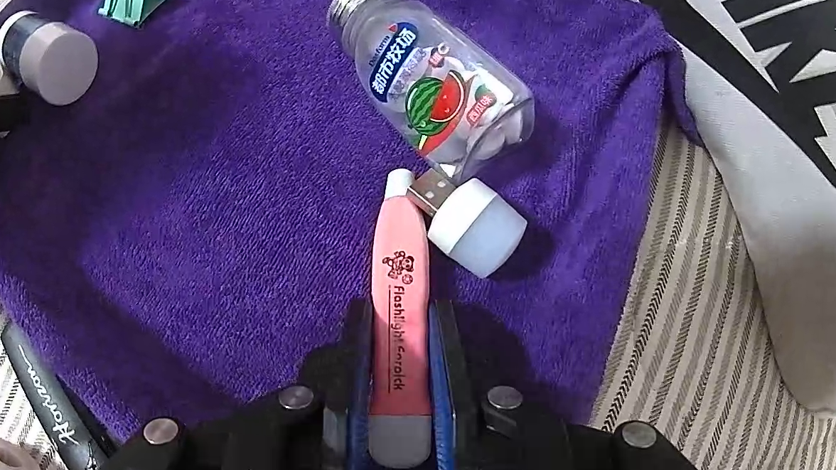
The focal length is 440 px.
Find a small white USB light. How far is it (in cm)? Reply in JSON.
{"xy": [473, 224], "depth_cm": 11.6}
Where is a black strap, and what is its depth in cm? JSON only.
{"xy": [57, 409], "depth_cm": 10.8}
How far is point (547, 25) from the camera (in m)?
0.156
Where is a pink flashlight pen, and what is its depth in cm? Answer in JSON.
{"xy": [402, 296], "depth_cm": 11.8}
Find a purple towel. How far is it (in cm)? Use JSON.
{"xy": [221, 174], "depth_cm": 14.6}
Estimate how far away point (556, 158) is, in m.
0.144
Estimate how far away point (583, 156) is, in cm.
13.8
